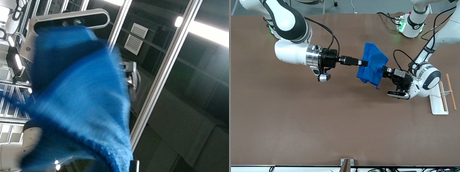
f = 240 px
distance from camera to the towel at <80, 109> ... 18.9cm.
the point at <171, 48>–the point at <47, 82> distance ... 84.8cm.
depth of the point at <47, 82> ... 21.2cm.
